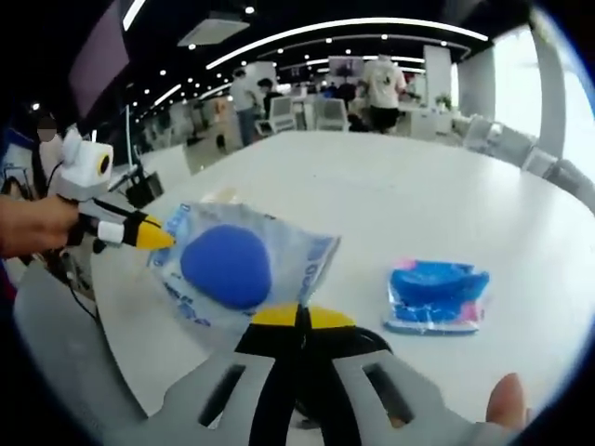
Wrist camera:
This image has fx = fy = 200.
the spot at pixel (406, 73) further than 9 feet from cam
yep
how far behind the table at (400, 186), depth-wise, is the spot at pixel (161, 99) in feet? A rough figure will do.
The spot at pixel (161, 99) sits 10 feet further back.
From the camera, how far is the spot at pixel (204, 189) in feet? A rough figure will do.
I'd say 2 feet.
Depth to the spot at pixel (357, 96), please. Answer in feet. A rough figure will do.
I'd say 7 feet.
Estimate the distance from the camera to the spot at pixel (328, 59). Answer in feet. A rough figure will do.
8 feet, roughly.
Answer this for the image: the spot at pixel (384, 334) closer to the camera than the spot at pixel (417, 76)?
yep
